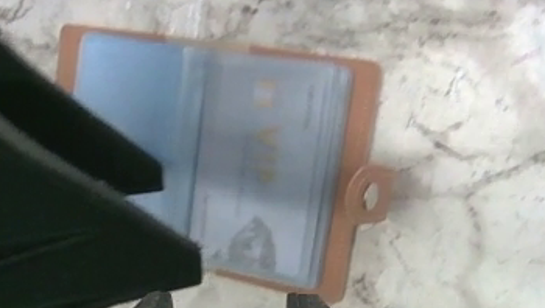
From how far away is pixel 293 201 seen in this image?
28.7 cm

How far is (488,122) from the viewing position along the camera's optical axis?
0.268 metres

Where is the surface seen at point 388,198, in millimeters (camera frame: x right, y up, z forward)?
(48, -19, 282)

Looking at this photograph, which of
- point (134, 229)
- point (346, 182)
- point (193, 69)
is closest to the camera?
point (134, 229)

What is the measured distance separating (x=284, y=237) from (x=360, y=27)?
9.3cm

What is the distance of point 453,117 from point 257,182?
8.6 centimetres

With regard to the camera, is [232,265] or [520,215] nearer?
[520,215]

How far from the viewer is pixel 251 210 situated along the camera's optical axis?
293 millimetres

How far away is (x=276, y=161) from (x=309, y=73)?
4.0cm

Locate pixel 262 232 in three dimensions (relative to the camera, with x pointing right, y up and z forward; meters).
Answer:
(-0.004, -0.034, 0.291)

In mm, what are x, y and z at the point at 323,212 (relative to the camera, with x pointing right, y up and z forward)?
(21, -25, 284)

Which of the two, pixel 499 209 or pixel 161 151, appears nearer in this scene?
pixel 499 209

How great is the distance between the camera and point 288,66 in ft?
0.977

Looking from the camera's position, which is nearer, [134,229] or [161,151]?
[134,229]

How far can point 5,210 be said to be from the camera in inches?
6.83

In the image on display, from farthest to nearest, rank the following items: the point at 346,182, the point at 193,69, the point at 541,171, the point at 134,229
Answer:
the point at 193,69
the point at 346,182
the point at 541,171
the point at 134,229

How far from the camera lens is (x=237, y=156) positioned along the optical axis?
0.299 meters

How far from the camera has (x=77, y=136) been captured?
0.252m

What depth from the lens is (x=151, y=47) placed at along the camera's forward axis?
320 millimetres

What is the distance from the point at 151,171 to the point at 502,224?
0.140 meters

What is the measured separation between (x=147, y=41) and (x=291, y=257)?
0.404 ft

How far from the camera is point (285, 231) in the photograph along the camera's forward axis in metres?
0.288

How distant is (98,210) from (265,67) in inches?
5.38
